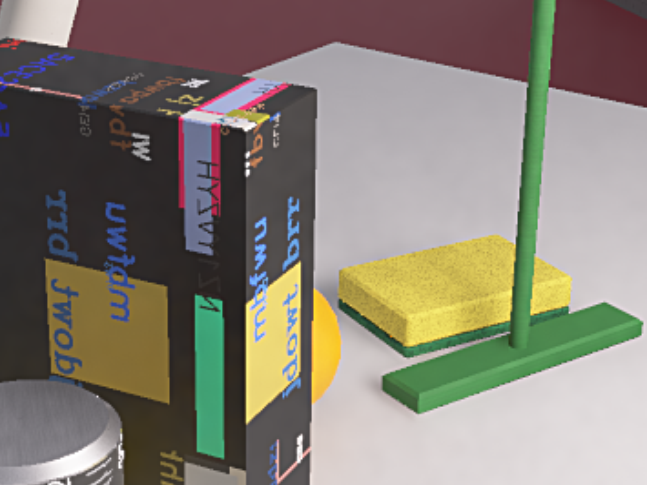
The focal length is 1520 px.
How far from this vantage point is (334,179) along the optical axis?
42.08 inches

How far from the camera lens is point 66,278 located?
2.055ft

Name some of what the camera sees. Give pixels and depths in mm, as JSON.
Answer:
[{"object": "sponge", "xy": [447, 294], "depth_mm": 835}, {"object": "box", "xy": [135, 267], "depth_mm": 608}]

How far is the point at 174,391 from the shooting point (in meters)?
0.622

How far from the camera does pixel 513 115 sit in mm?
1210

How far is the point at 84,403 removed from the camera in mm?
518

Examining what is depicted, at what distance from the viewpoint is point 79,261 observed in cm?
62.0

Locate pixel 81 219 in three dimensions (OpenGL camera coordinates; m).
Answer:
(-0.098, 0.009, -0.612)

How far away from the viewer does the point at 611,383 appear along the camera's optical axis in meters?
0.796

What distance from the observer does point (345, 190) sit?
41.31 inches
